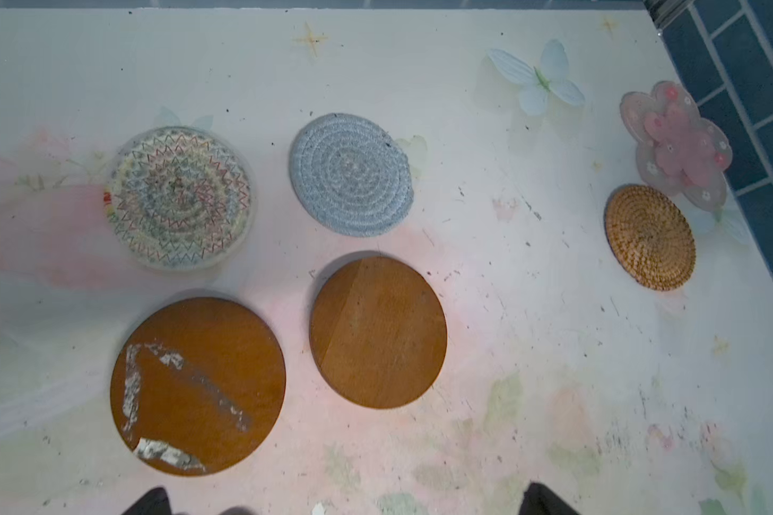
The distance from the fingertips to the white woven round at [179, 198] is 241 mm.
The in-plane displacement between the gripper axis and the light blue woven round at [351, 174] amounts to 9 mm to the right and 35 mm up.
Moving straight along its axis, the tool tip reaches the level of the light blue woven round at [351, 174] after 251 mm.
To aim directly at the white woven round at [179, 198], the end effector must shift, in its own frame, up.
